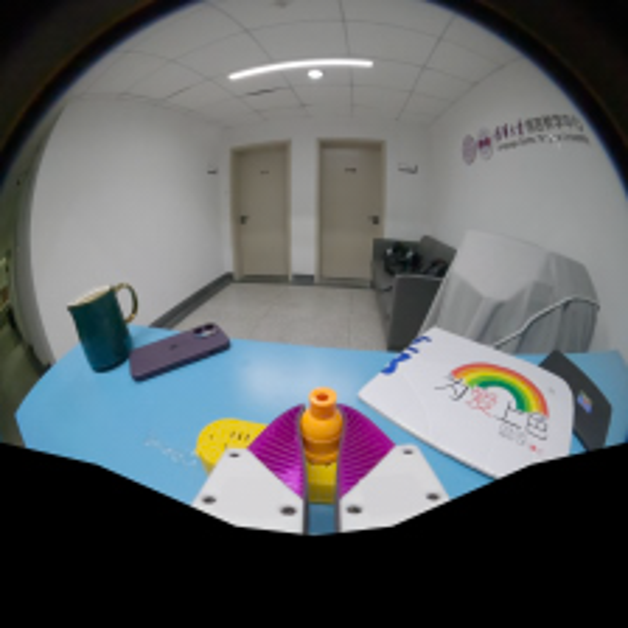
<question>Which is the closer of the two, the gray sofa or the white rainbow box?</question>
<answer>white rainbow box</answer>
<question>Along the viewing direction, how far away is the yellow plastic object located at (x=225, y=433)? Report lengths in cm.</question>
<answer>17.8</answer>
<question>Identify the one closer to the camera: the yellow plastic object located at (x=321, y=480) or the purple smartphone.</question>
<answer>yellow plastic object</answer>
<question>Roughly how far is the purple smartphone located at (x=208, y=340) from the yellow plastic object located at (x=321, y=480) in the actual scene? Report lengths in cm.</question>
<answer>28.1</answer>
